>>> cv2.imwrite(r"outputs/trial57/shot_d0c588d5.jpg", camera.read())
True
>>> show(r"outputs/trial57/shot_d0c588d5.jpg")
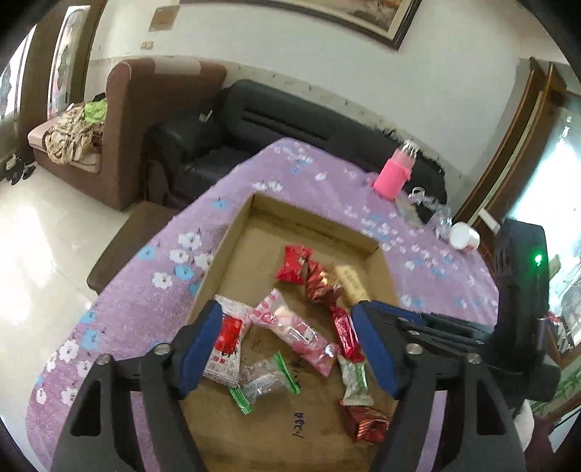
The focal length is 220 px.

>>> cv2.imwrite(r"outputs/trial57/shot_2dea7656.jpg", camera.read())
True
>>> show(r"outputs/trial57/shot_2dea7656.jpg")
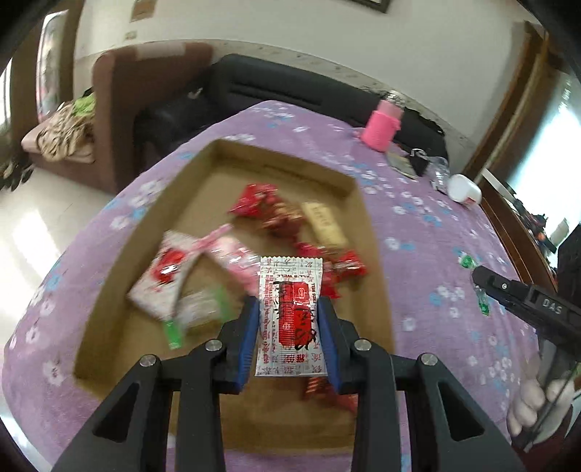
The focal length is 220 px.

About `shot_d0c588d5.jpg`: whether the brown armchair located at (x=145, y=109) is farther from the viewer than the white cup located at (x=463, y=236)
yes
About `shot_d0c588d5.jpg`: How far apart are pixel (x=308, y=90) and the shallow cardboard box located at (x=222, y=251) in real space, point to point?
64.8 inches
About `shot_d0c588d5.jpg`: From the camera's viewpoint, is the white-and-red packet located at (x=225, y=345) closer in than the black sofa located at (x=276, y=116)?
yes
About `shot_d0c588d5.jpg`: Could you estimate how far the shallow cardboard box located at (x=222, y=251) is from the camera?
8.1 inches
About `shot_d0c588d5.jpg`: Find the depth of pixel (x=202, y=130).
44.5 inches
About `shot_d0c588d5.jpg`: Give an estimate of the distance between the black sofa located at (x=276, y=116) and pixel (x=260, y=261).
54.0 inches
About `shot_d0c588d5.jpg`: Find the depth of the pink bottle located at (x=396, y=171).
21.6 inches
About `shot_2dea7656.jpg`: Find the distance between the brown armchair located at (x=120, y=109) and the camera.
28.9 inches
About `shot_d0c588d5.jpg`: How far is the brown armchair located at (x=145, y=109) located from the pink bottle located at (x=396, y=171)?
46.3 inches
